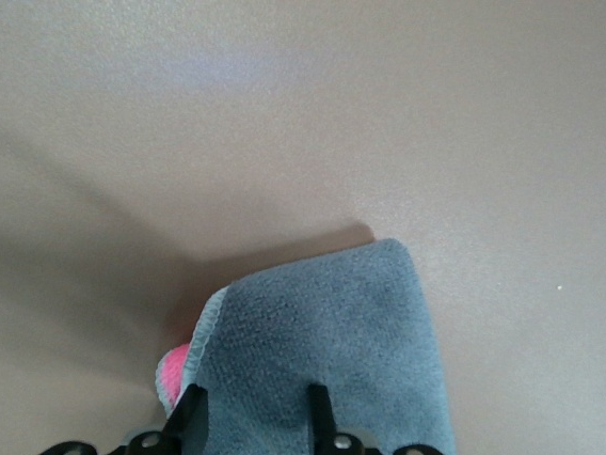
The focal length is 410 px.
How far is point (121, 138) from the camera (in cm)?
14.1
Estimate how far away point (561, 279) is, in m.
0.216
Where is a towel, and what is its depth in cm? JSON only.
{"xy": [338, 320], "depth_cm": 15.5}
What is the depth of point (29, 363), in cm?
15.6
